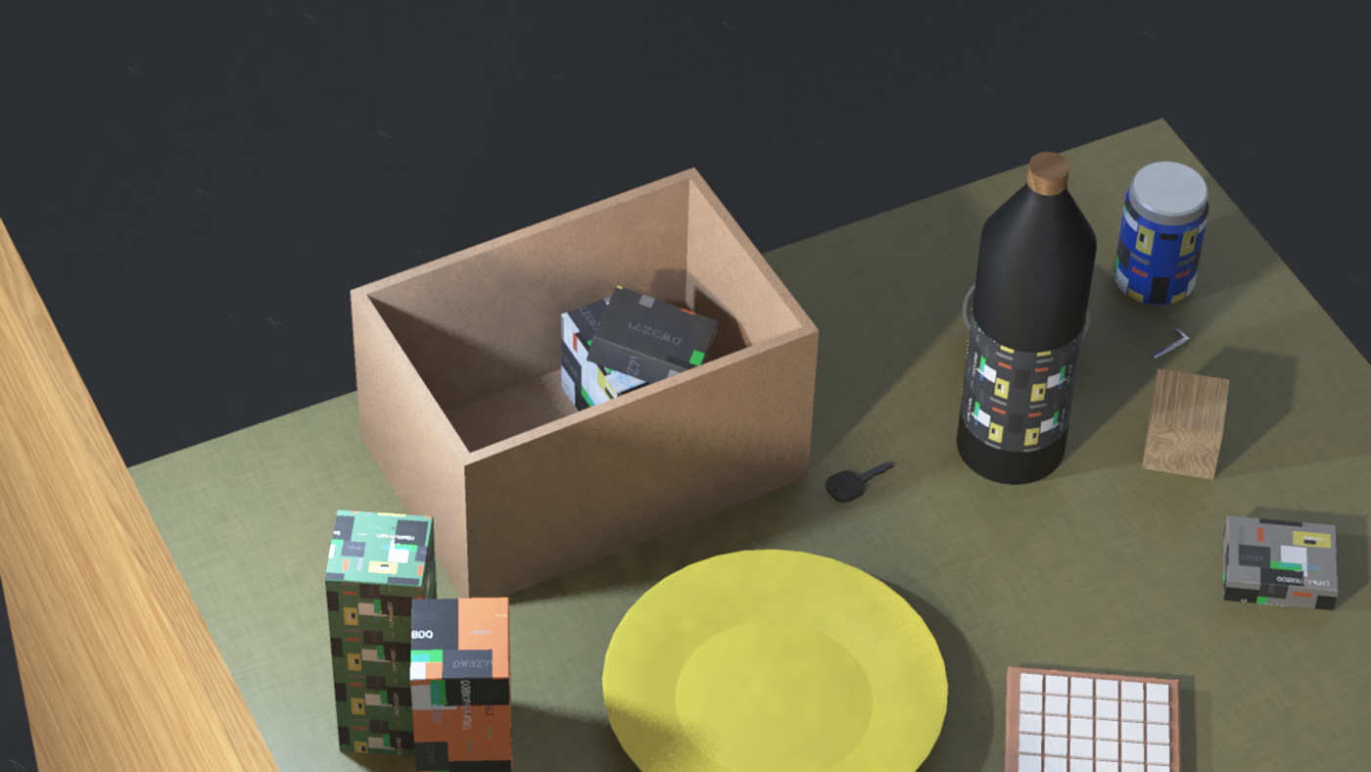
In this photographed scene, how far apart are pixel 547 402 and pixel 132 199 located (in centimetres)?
124.4

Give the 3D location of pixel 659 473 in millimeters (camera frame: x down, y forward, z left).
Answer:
(68, 2670, 20)

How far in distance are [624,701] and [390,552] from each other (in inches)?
9.77

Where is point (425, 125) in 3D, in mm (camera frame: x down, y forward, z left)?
(-301, 4016, 301)

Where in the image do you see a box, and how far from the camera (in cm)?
(376,624), 246.1 cm

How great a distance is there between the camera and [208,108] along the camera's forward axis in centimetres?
402.8

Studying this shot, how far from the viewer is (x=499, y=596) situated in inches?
105.38

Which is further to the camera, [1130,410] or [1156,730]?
[1130,410]

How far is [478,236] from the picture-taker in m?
3.897

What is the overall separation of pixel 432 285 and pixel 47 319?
0.474m

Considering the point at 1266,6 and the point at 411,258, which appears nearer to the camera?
the point at 411,258

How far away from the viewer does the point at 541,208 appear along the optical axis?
3930 millimetres

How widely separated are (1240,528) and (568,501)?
52.9 cm

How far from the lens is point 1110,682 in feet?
8.583

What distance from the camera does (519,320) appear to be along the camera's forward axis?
2.771 meters

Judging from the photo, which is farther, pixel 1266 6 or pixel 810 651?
pixel 1266 6

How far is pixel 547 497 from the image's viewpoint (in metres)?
2.620

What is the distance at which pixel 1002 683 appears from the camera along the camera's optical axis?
2635 millimetres
